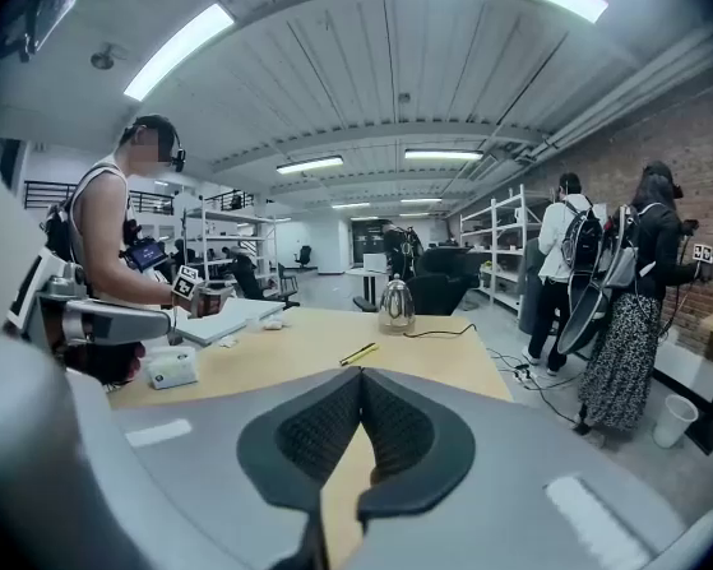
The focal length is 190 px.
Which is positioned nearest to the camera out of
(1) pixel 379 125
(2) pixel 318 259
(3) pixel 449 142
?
(1) pixel 379 125

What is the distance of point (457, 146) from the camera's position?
101.54 inches

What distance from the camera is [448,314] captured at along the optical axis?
3.686ft

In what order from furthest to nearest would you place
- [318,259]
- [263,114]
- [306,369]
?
1. [318,259]
2. [263,114]
3. [306,369]

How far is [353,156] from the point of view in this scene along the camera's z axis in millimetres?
3190

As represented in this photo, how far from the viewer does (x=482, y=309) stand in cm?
308.0

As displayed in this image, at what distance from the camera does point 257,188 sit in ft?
13.45

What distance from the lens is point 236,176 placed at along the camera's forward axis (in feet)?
11.24

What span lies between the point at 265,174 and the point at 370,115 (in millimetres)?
2745

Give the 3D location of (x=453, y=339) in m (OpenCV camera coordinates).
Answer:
(0.361, 0.210, 0.664)

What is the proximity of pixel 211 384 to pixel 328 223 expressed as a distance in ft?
16.73

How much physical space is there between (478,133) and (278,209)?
16.750 ft

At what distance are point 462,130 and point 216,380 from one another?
334.9 centimetres

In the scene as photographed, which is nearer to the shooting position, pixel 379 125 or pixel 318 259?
pixel 379 125

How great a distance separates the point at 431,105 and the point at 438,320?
2.58 metres

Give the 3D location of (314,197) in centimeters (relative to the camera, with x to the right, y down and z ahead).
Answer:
(-115.5, -236.9, 485.3)

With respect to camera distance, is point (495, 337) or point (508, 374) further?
point (495, 337)

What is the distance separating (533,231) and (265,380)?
367.5 cm

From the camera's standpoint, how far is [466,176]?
3540mm

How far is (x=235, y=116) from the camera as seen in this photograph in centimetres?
171.3

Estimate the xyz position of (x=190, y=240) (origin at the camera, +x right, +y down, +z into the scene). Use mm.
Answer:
(-2839, -719, 2671)

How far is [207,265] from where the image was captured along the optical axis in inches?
102.55

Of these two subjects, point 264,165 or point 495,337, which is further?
point 264,165
